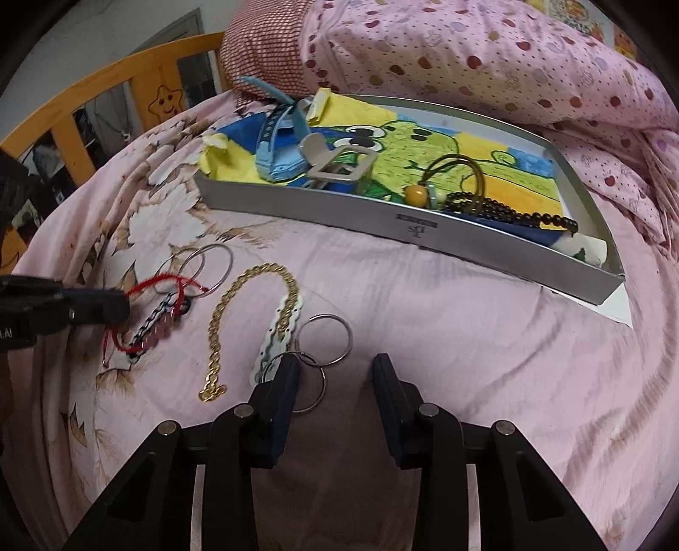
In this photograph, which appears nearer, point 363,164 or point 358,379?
point 358,379

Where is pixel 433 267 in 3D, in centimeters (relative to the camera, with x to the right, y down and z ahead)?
(5.8, -1.7, 14.6)

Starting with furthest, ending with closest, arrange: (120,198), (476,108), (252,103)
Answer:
(252,103)
(476,108)
(120,198)

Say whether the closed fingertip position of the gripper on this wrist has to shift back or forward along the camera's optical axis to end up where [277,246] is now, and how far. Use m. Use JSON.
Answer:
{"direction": "forward", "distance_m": 0.035}

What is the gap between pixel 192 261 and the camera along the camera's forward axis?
0.539ft

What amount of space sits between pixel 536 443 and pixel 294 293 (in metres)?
0.15

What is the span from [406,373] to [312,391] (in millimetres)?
44

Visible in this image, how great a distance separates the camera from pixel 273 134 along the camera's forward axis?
7.16 inches

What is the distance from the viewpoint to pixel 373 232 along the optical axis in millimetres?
162

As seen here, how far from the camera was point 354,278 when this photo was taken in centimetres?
14.5

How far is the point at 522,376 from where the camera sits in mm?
104

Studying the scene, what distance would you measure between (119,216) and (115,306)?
16.2 centimetres

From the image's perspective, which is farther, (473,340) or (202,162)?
(202,162)

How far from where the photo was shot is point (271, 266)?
0.507ft

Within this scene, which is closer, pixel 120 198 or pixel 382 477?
pixel 382 477

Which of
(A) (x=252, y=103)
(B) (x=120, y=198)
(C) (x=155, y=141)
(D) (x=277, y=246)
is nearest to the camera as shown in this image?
(D) (x=277, y=246)

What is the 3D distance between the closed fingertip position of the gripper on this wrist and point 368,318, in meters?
0.03

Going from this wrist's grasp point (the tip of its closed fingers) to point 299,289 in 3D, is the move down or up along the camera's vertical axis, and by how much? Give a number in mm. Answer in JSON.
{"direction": "up", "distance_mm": 40}

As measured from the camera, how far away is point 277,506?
0.08 metres

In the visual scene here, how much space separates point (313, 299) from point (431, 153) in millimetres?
210

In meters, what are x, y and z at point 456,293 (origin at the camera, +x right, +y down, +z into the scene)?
(0.068, -0.001, 0.135)

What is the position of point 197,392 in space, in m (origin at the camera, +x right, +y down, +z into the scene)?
(-0.068, 0.048, 0.111)

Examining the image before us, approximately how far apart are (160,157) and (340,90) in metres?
0.29

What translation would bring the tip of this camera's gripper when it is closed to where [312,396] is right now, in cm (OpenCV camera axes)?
(-1.1, 0.9, -1.9)

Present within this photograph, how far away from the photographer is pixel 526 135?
224 mm

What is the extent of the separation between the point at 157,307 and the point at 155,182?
0.21m

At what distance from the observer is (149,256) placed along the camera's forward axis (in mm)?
172
